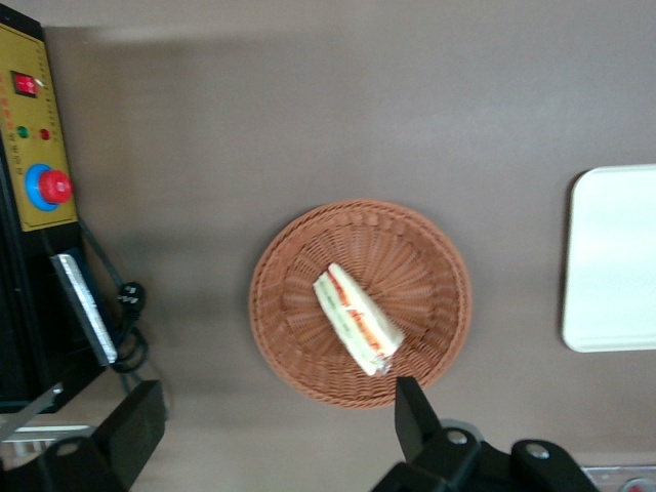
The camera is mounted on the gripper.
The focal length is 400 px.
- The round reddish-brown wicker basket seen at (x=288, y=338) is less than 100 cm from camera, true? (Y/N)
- Y
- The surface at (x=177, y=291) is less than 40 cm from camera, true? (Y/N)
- N
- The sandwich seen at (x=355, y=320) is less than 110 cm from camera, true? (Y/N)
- Y
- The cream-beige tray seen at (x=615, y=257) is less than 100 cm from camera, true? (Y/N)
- Y
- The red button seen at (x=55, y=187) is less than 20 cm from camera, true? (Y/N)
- N
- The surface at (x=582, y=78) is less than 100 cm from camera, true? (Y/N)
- Y
